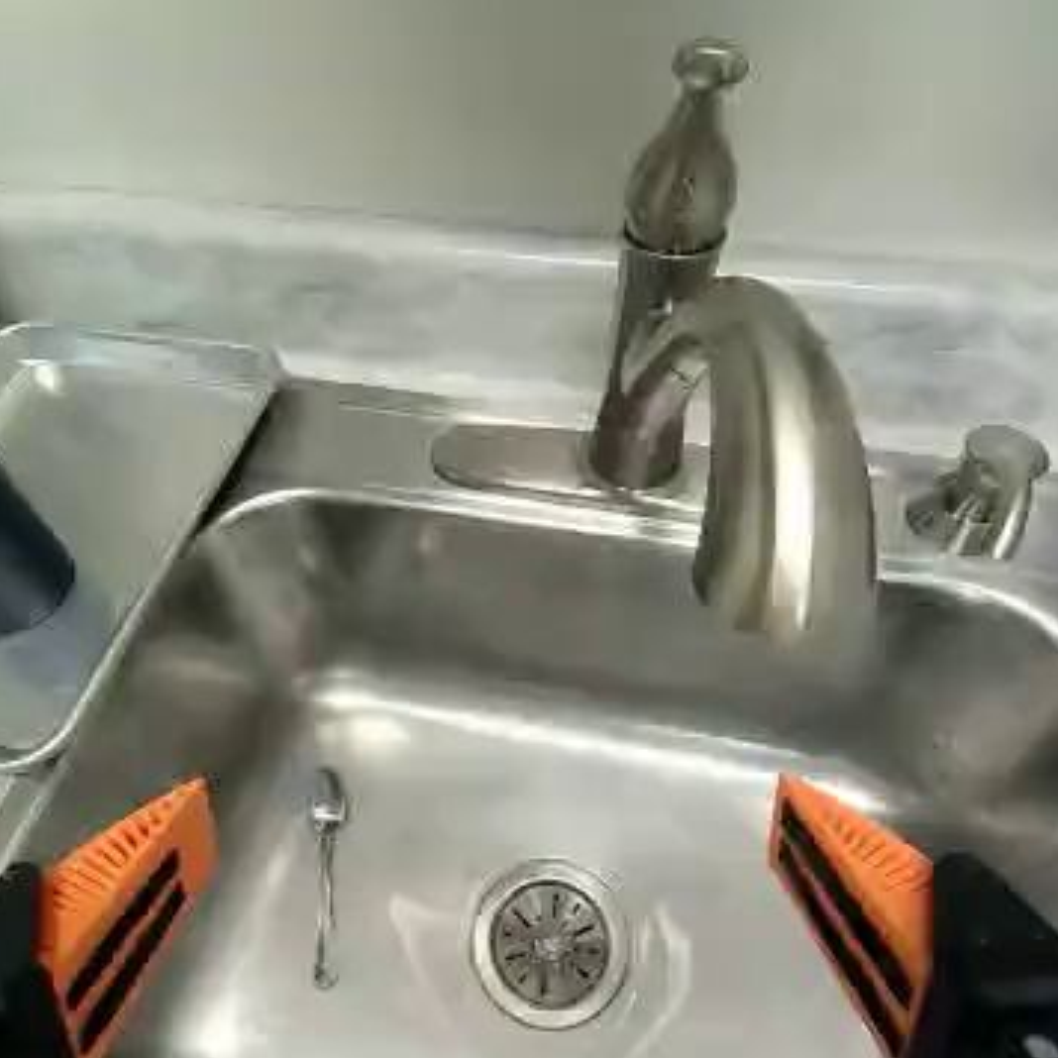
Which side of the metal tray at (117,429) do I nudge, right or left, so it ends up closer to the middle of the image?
Left.
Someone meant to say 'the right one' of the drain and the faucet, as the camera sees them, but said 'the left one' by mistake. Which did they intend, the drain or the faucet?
The faucet.
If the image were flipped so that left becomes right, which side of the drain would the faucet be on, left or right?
Left.
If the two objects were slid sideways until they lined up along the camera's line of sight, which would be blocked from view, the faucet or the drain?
The drain.
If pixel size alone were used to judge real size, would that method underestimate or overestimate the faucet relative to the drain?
Overestimate.
